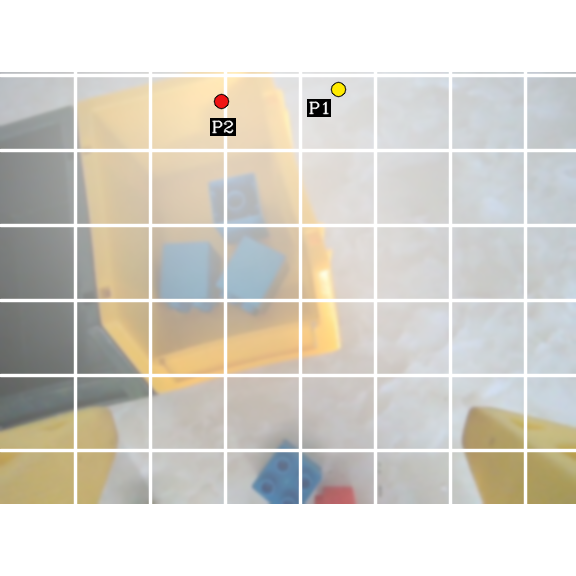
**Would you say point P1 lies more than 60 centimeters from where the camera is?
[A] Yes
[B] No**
[B] No

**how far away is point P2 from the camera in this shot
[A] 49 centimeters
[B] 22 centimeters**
[B] 22 centimeters

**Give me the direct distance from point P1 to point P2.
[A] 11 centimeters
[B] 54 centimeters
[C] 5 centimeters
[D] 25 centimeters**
[A] 11 centimeters

